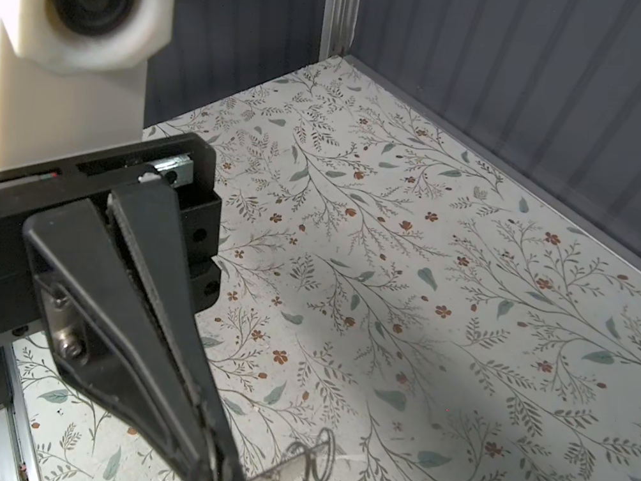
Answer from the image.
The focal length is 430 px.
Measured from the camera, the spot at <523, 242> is 63 centimeters away.
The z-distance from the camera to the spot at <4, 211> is 10 centimeters.
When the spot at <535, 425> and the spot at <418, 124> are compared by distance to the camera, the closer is the spot at <535, 425>.
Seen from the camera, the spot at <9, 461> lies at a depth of 37 centimeters.
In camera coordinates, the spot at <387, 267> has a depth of 58 centimeters.
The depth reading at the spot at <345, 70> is 86 centimeters.
